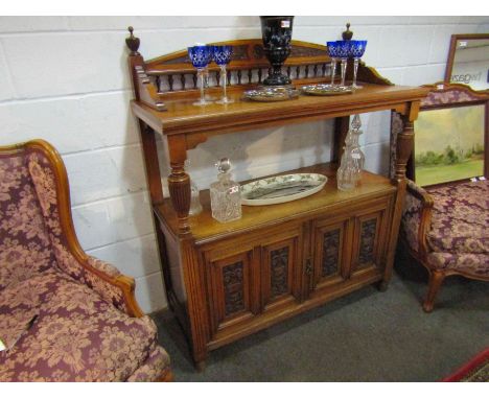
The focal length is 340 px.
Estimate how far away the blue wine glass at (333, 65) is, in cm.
135.3
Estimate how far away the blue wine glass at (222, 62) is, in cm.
117.3
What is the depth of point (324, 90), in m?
1.319
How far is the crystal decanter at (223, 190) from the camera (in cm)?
128.8
